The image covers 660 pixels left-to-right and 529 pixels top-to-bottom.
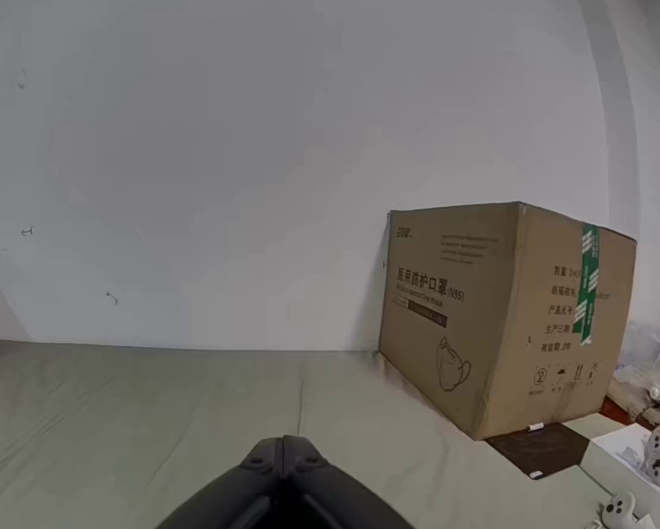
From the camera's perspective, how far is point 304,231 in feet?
3.62

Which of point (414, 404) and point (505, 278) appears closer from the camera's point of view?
point (505, 278)

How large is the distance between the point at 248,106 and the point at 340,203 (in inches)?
17.18

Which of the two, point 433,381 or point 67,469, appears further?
point 433,381

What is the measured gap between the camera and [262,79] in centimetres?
101.0

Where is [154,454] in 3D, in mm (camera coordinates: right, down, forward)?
(-295, 324, 469)

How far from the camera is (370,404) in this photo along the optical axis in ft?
2.50

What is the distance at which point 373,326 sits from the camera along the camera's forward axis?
1204 mm

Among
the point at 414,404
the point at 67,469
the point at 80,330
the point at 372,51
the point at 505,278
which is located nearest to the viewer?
the point at 67,469

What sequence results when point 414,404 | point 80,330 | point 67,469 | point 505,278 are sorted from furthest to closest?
point 80,330 → point 414,404 → point 505,278 → point 67,469

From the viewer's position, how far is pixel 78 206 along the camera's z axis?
2.923ft

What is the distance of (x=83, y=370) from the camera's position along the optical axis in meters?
0.72

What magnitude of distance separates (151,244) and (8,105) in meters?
0.81

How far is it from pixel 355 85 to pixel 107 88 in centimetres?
83.6

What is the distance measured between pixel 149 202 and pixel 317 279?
1.968 feet

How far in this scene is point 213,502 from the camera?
6.4cm

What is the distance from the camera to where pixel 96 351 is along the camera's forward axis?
86.9 cm

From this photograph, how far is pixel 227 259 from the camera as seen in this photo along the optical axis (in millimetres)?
1045

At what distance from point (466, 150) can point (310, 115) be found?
1.989 feet

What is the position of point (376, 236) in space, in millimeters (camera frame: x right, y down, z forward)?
(160, -97, 1171)

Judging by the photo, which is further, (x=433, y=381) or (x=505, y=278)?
(x=433, y=381)

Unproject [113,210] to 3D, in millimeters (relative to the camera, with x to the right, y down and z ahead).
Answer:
(-675, -188, 928)

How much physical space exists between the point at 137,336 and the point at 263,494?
1.11m
